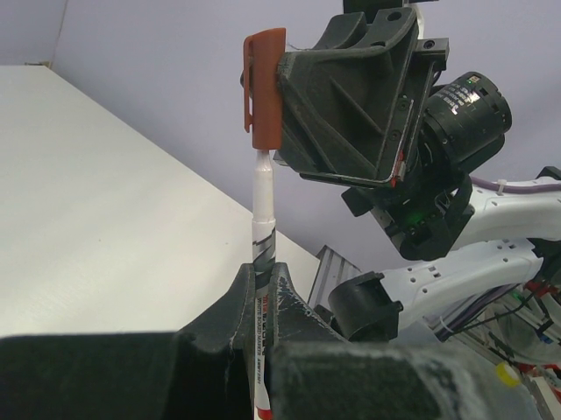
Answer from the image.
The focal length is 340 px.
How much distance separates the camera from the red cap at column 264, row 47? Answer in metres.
It's 0.116m away.

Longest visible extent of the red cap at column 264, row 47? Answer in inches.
1.6in.

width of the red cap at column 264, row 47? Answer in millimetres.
I'd say 12mm.

